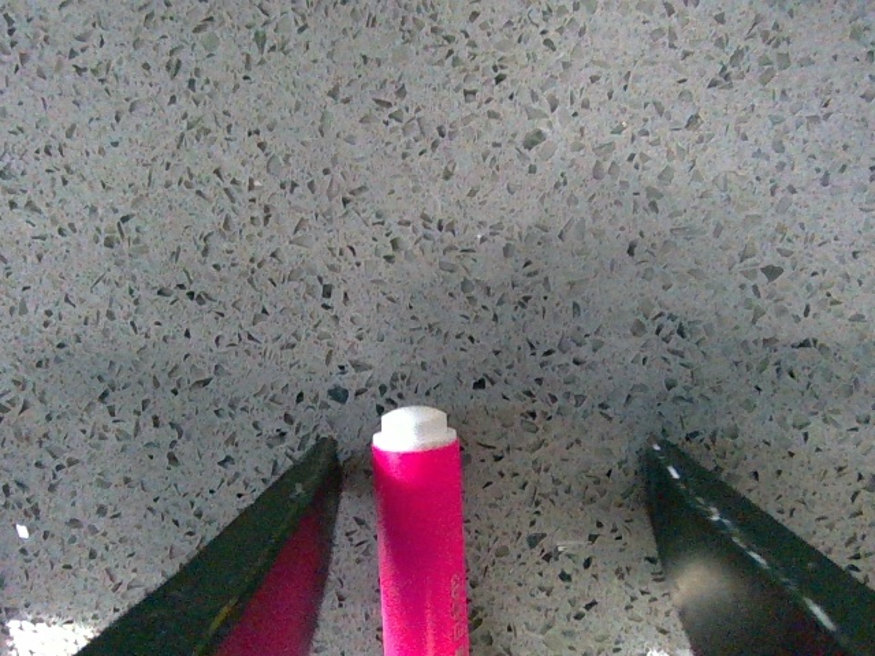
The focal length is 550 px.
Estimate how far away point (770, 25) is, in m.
0.099
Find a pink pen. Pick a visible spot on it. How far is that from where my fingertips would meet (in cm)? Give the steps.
Where the fingertips would meet: at (480, 457), depth: about 10.0 cm
Pink pen: at (417, 463), depth: about 8.9 cm
Forward = object depth - fingertip depth = 8.9 - 10.0 = -1.1 cm
Right of the fingertips: about -1.1 cm
Down from the fingertips: about -0.1 cm
Total distance = sqrt(forward^2 + right^2 + down^2) = sqrt((-1.1)^2 + (-1.1)^2 + (-0.1)^2) = 1.6 cm
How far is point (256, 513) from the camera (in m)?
0.077
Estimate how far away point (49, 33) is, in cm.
10.3
